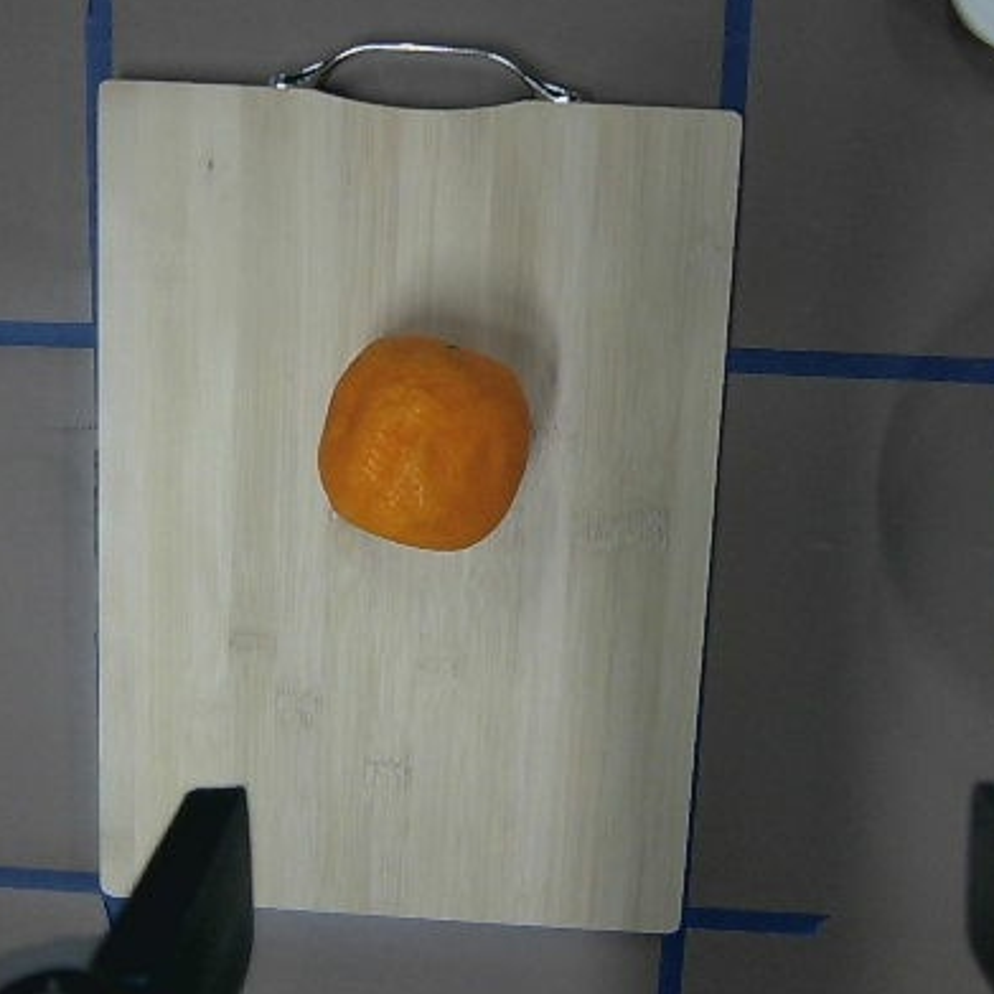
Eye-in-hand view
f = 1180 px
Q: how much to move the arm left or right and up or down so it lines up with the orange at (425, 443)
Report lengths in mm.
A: left: 41, up: 15
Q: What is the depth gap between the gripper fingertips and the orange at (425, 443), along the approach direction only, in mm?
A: 231
